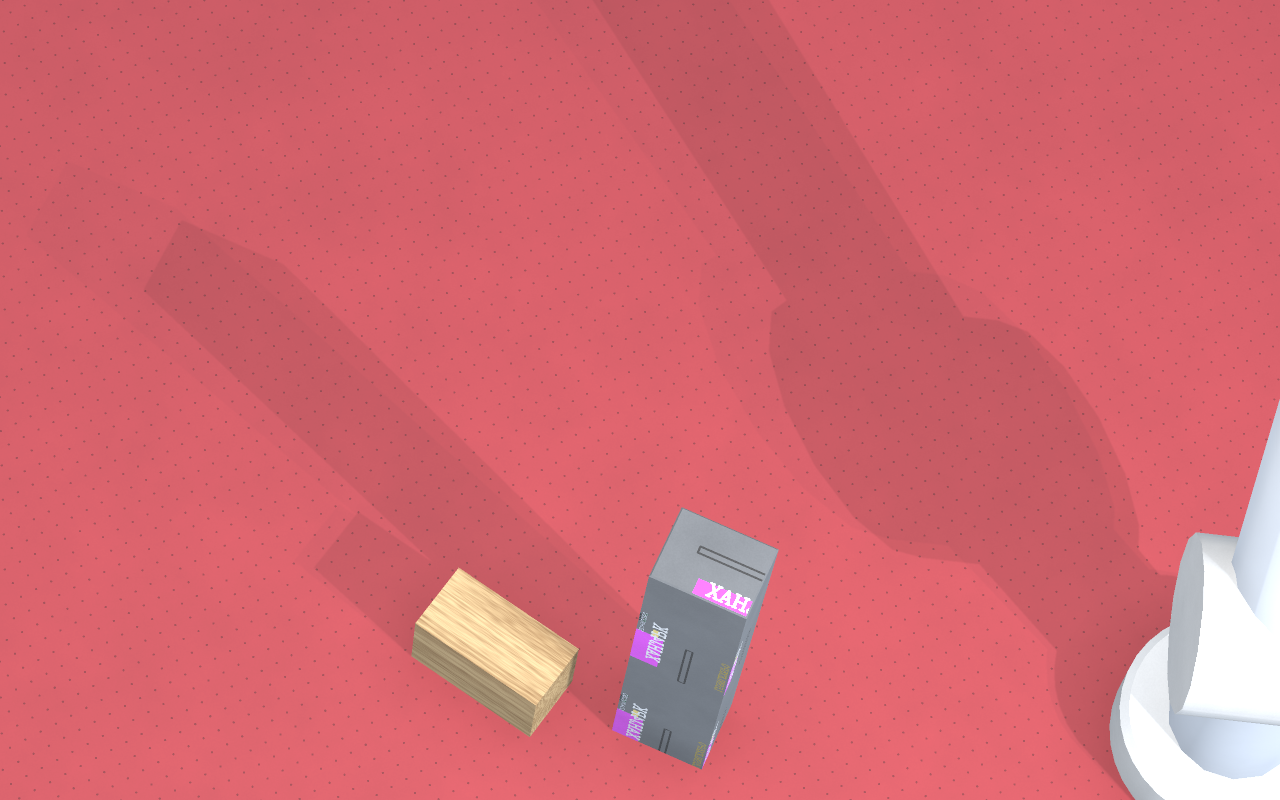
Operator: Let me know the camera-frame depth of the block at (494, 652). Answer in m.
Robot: Close to 2.18 m.
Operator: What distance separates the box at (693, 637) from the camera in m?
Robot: Depth: 2.07 m.
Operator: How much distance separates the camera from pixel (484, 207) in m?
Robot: I'd estimate 2.33 m.
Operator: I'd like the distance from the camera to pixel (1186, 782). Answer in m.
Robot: Around 2.19 m.
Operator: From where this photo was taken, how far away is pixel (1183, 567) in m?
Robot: 2.13 m or so.
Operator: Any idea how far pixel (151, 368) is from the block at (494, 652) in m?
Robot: 0.24 m or so.
